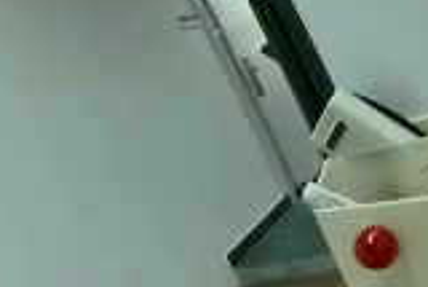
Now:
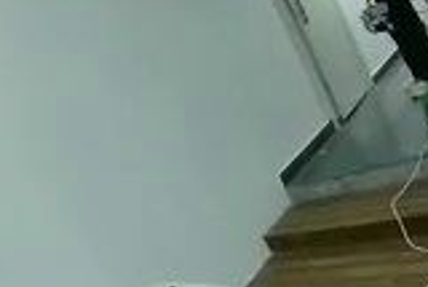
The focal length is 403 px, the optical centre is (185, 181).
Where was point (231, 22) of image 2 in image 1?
[179, 99]
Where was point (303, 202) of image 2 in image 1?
[250, 286]
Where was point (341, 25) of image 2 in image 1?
hidden
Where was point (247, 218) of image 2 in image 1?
out of view
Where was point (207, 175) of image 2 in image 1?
[143, 262]
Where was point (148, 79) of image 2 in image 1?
[81, 162]
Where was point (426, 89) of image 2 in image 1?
hidden
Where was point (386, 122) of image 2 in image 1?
hidden
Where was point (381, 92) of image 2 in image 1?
hidden
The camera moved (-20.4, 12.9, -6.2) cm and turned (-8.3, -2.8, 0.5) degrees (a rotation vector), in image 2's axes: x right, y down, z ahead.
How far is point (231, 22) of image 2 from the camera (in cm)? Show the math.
In image 1: (179, 99)
Lens distortion: too large to triangulate
Depth ≈ 228.8 cm
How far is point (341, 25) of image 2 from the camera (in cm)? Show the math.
In image 1: hidden, so can't triangulate
Depth ≈ 332.5 cm
